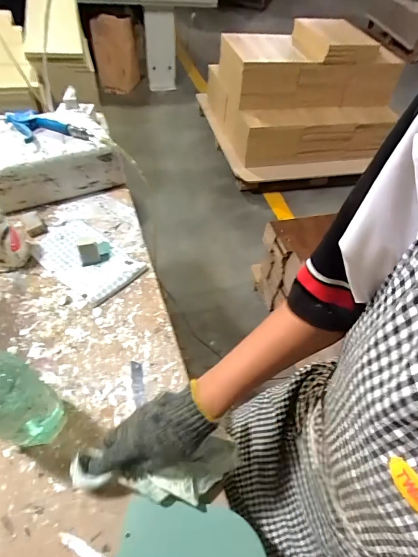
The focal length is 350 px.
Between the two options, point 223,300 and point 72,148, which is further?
point 223,300

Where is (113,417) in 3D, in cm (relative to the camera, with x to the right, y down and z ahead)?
(-13.8, 20.3, 49.2)

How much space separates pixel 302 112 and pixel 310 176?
0.405 metres

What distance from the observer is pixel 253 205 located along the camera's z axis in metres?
2.278

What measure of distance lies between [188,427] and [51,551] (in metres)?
0.229

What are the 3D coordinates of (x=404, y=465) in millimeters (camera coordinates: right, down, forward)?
(124, 118, 203)

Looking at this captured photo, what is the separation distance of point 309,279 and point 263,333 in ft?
0.272

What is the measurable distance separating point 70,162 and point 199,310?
3.176 ft

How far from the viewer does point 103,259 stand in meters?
0.694

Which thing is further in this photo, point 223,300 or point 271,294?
point 223,300

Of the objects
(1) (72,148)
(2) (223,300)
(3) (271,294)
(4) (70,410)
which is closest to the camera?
(4) (70,410)

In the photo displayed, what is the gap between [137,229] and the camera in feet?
2.493

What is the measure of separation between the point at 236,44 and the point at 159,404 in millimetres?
2710

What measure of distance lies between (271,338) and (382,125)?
2.495 meters

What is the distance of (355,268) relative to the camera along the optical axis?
284 millimetres

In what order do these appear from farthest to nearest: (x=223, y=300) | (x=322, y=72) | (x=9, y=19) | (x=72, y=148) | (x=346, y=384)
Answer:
1. (x=322, y=72)
2. (x=9, y=19)
3. (x=223, y=300)
4. (x=72, y=148)
5. (x=346, y=384)

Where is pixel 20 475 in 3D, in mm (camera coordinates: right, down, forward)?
(-246, 259, 441)

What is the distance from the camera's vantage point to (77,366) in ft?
1.802

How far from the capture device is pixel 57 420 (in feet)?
1.501

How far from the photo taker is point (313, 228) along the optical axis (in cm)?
131.2

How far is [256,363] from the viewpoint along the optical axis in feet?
1.274

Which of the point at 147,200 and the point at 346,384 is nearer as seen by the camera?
the point at 346,384

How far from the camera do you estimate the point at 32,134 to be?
81.6 centimetres
